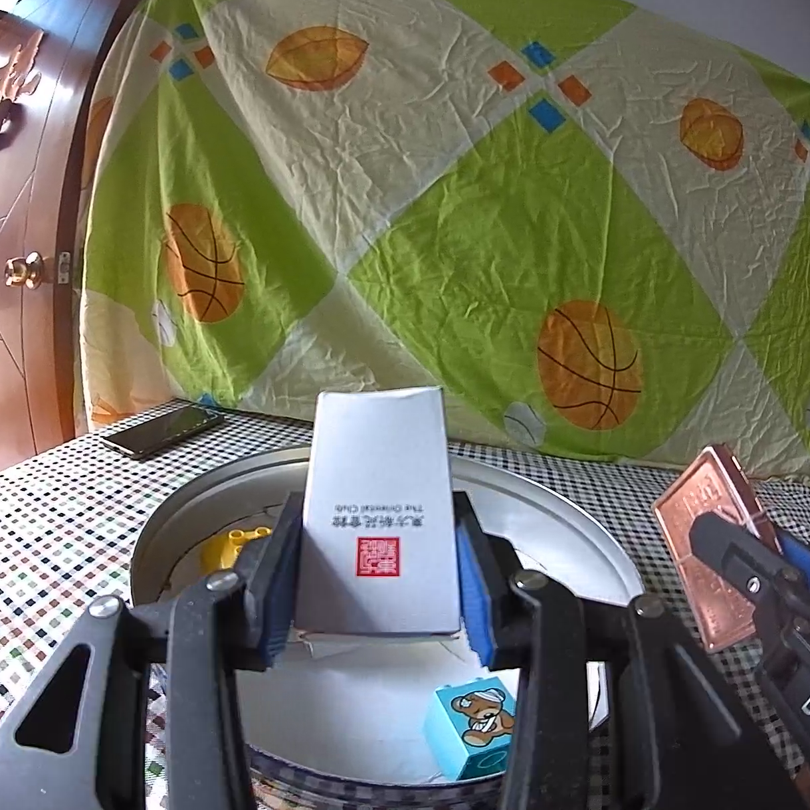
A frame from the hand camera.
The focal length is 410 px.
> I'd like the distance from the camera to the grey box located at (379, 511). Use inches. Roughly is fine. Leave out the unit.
4
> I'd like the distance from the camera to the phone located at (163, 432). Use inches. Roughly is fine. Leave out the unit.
17
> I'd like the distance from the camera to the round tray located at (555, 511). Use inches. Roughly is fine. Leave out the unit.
10
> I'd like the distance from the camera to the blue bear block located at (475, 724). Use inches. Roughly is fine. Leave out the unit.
5
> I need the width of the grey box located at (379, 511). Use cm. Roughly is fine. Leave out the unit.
4
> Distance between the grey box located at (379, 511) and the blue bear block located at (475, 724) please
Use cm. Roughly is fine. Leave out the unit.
10
